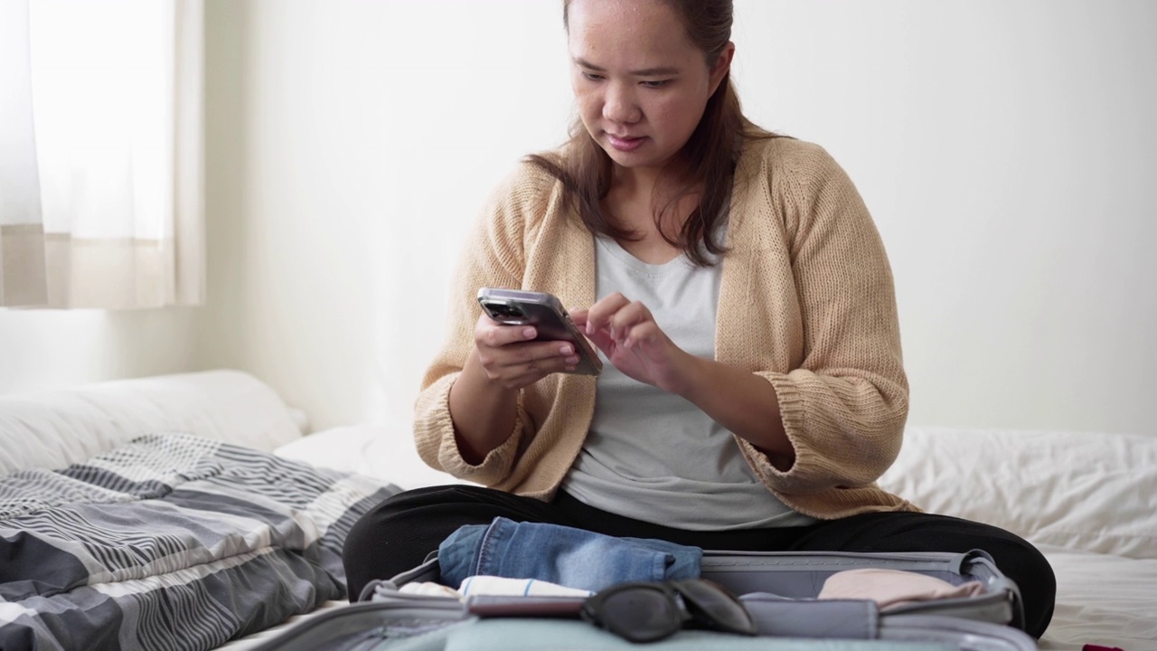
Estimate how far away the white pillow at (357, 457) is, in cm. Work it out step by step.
Edge pixels: (299, 439), (463, 481)
True size ≈ 32.4 cm
Size in pixels = sqrt((463 - 299)^2 + (481 - 439)^2) = 169 px
Focal length ≈ 1070 px
Distance = focal length * true size / size in pixels = 1070 * 32.4 / 169 = 205.1 cm
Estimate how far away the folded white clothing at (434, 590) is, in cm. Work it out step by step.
Edge pixels: (398, 591), (461, 595)
True size ≈ 4.7 cm
Size in pixels = sqrt((461 - 398)^2 + (595 - 591)^2) = 63 px
Distance = focal length * true size / size in pixels = 1070 * 4.7 / 63 = 79.8 cm
